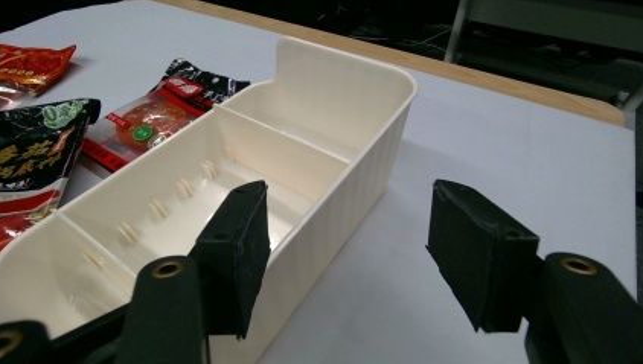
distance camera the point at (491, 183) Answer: 27.3 cm from the camera.
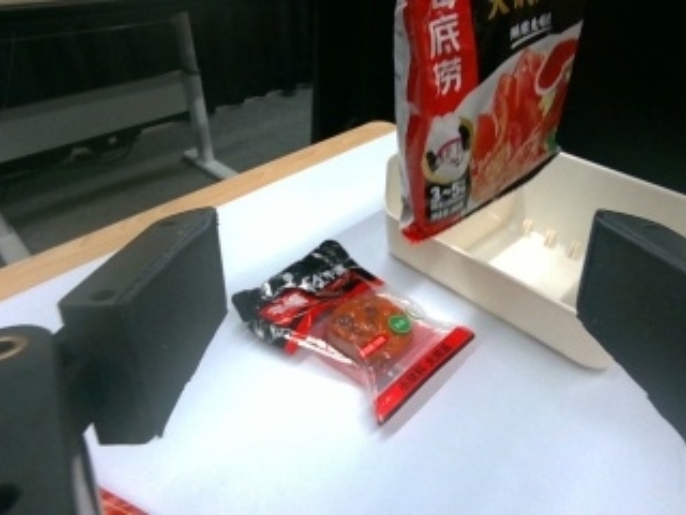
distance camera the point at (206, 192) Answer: 56.4 cm from the camera.
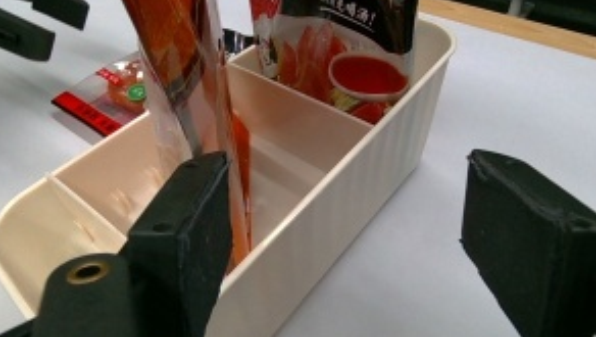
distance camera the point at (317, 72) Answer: 25.4 cm from the camera.
